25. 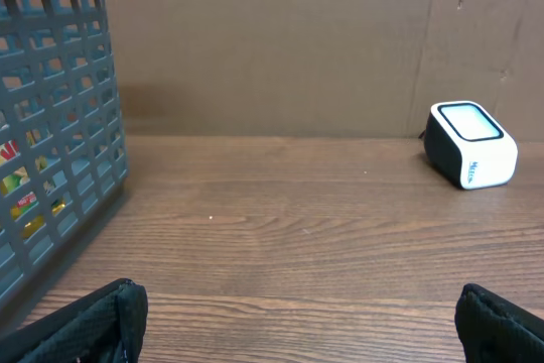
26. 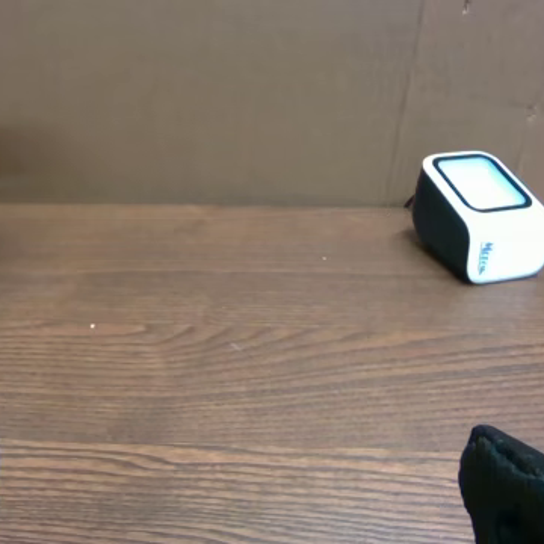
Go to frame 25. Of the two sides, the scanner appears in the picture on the right.
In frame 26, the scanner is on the right.
